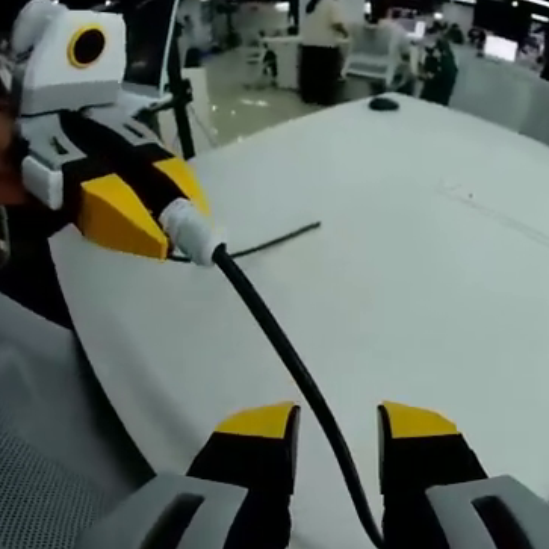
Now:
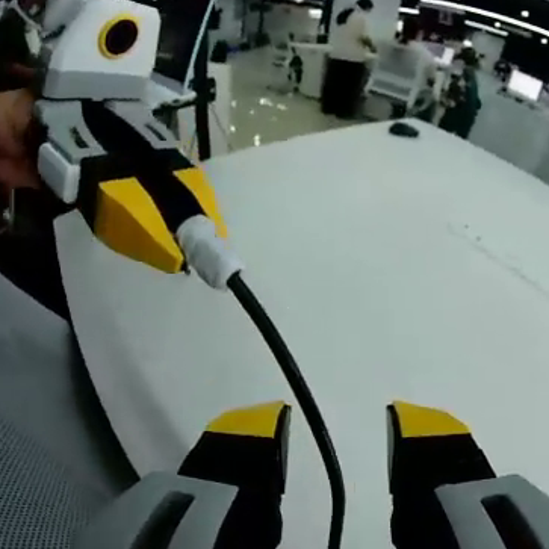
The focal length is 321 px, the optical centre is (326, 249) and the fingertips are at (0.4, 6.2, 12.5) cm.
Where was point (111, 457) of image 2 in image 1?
[125, 455]
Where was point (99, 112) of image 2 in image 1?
[76, 121]
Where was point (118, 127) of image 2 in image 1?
[96, 131]
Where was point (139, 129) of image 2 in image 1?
[117, 129]
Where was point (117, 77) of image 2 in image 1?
[90, 85]
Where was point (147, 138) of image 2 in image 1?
[125, 137]
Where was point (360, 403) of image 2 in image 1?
[359, 378]
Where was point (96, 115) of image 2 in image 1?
[73, 124]
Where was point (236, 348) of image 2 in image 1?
[237, 332]
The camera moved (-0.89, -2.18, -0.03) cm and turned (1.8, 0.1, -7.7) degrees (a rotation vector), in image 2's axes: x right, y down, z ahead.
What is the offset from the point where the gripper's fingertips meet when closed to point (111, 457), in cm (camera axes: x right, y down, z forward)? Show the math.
Same point in image 1: (125, 455)
Lens distortion: too large to triangulate
Estimated depth ≈ 19.7 cm
Right of the camera ≈ -19.7 cm
Down from the camera ≈ 19.0 cm
Offset = (right, down, depth) - fingertips = (-19.7, 19.0, 19.7) - (0.4, 6.2, 12.5) = (-20.1, 12.8, 7.2) cm
Is that point where the fingertips would close? no
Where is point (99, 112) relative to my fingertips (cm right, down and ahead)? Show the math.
Same point in image 1: (76, 121)
Lens distortion: too large to triangulate
Estimated depth ≈ 13.7 cm
Right of the camera ≈ -13.0 cm
Down from the camera ≈ -7.9 cm
Offset = (right, down, depth) - fingertips = (-13.0, -7.9, 13.7) - (0.4, 6.2, 12.5) = (-13.4, -14.1, 1.2) cm
Is that point where the fingertips would close? no
